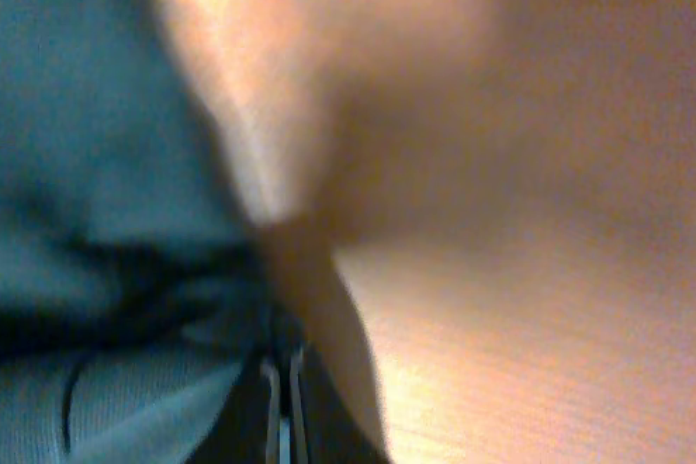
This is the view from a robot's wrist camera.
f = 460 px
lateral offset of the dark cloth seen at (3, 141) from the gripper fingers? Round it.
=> Left: 0.07 metres
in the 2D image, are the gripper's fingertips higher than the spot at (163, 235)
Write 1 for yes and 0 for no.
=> 0
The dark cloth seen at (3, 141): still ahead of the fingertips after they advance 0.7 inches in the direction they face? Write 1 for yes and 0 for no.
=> 1
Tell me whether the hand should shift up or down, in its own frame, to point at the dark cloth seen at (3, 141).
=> Up
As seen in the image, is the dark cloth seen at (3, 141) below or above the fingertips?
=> Above
